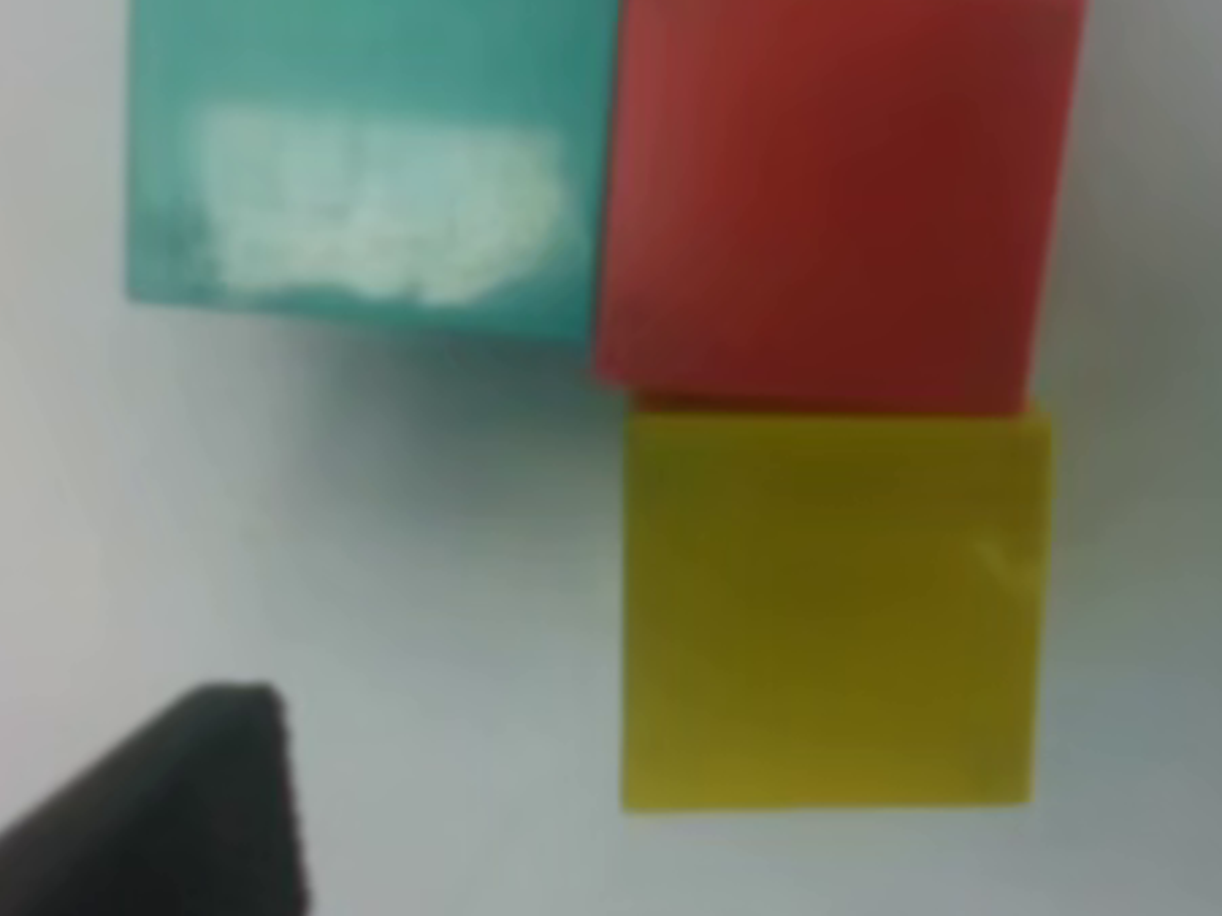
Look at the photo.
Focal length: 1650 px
Along the camera's viewing axis, the red cube at [844, 174] is 5.8 in out.
Along the camera's viewing axis, the teal cube at [361, 79] is 5.6 in out.
Along the camera's viewing axis, the yellow cube at [833, 611] is 6.2 in out.
To grasp the yellow cube at [833, 611], the gripper must open about 1.6 in.
